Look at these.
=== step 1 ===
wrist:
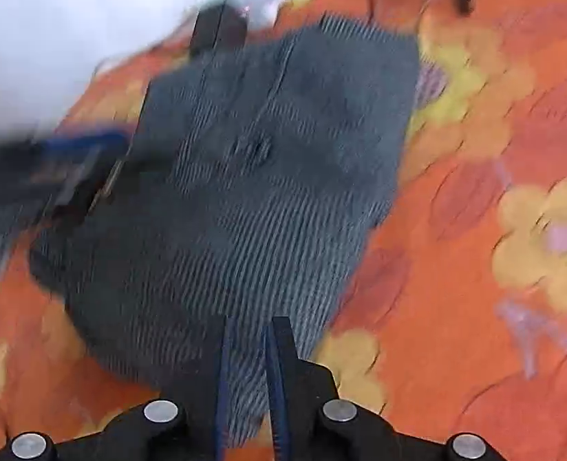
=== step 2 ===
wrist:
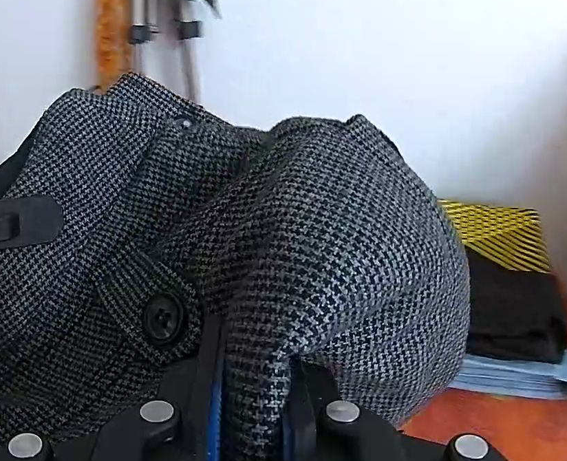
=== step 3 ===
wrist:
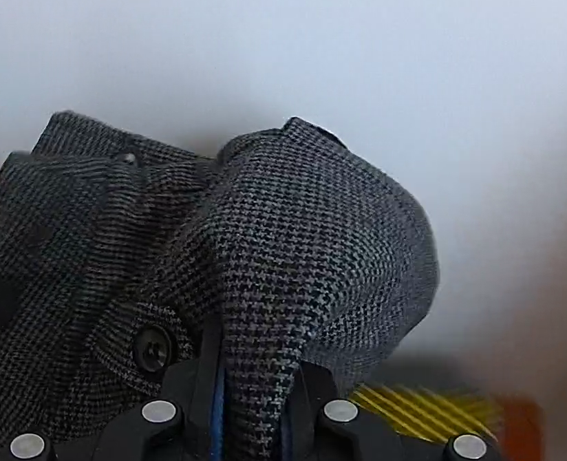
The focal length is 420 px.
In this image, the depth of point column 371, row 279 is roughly 10.9 centimetres.
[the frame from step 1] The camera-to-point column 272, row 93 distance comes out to 26.7 centimetres.
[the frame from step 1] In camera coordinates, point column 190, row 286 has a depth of 20.1 centimetres.
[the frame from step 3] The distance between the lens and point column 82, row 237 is 15.2 centimetres.
